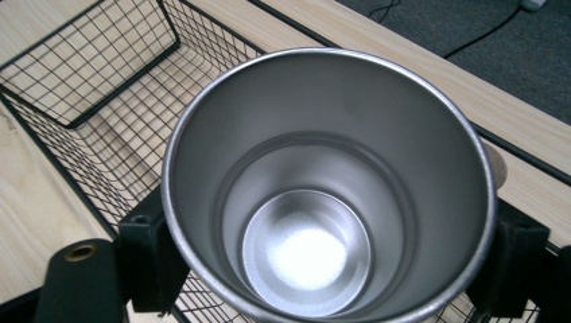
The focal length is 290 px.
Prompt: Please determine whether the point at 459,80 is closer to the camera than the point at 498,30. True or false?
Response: true

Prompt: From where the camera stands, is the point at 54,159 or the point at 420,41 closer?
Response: the point at 54,159

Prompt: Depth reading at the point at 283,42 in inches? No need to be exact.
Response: 12 inches

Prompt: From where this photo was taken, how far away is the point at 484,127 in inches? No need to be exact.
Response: 10 inches

